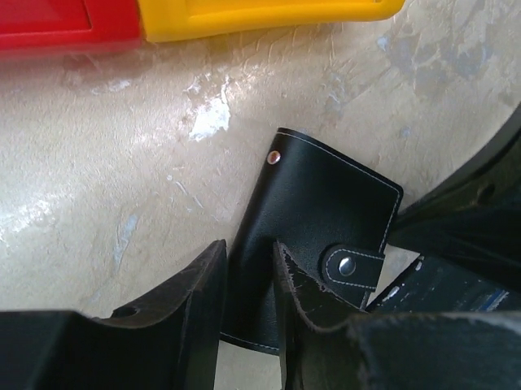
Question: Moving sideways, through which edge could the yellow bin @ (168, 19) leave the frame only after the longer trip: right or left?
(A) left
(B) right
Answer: B

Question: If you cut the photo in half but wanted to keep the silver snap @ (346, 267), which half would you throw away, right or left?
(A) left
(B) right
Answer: A

